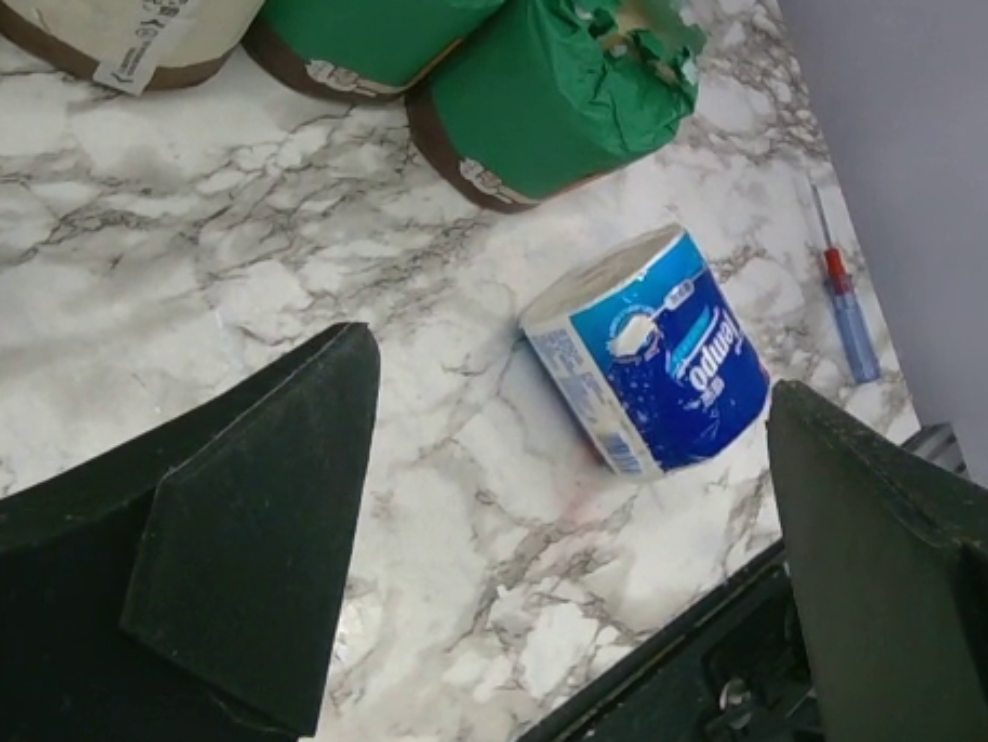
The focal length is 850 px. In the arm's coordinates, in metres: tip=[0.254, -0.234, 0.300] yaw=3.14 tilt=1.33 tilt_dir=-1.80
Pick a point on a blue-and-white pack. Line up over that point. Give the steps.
Blue-and-white pack: pixel (641, 338)
Where the gripper would land: (130, 524)
Offset right in the image ≈ 0.203 m
Offset up in the image ≈ 0.101 m
Image right, in the arm's axes = (cos(yaw), sin(yaw)) = (cos(3.14), sin(3.14)) = (-1.000, 0.002)
Image up, in the arm's axes = (-sin(yaw), cos(yaw)) = (-0.002, -1.000)
Move = offset right * image right + offset up * image up = 0.203 * (-1.000, 0.002) + 0.101 * (-0.002, -1.000) = (-0.203, -0.101) m
Target = tip + move = (0.254, -0.234) + (-0.203, -0.101) = (0.051, -0.335) m
Length of the move = sqrt((-0.203)^2 + (-0.101)^2) = 0.227 m
Lined up before moving (within 0.02 m)? 0.227 >= 0.02, so no
